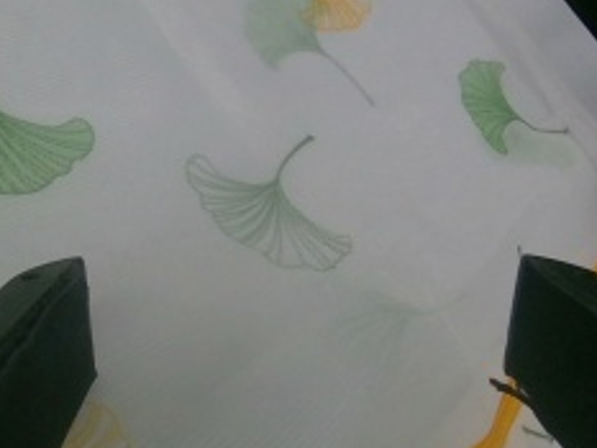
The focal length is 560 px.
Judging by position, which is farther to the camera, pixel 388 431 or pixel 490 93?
pixel 490 93

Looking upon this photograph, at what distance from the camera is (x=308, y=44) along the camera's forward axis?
8.54 inches

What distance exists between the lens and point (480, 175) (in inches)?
9.52

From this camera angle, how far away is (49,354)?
0.075 m

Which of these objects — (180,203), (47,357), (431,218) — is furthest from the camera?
(431,218)

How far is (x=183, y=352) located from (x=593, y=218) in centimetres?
22.1

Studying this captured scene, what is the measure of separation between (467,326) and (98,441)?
133 millimetres

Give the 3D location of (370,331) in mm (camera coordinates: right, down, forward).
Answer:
(22, 34, 176)

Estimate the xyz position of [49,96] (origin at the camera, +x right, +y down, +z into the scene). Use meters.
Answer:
(-0.068, -0.035, 0.148)

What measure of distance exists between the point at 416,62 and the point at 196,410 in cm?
18.0

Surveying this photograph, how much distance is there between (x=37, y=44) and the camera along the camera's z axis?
152 millimetres

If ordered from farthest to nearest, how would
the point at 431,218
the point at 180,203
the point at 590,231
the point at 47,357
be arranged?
the point at 590,231 > the point at 431,218 > the point at 180,203 > the point at 47,357

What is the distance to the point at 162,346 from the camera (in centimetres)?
13.7

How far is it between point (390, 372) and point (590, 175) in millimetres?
180

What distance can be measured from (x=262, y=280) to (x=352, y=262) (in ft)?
0.117

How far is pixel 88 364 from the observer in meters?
0.091

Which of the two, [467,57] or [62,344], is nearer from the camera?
[62,344]

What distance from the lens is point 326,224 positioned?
0.185m

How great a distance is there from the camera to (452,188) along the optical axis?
0.228m

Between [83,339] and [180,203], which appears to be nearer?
[83,339]

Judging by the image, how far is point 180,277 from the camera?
0.485 ft

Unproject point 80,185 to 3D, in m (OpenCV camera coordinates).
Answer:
(-0.057, -0.010, 0.142)

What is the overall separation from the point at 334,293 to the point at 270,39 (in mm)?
97
